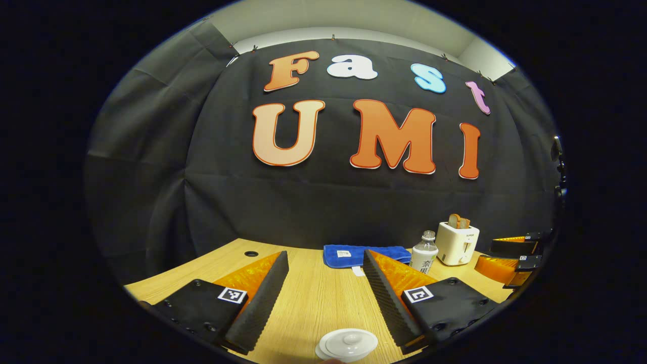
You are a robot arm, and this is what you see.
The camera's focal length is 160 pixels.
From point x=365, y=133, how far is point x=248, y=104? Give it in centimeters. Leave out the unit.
54.4
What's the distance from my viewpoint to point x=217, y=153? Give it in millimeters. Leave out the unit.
593
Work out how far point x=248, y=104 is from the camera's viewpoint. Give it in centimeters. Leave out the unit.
60.7
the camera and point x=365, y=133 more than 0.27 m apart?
Yes
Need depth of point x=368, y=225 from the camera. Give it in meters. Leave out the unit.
0.614
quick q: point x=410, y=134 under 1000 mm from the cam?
Yes
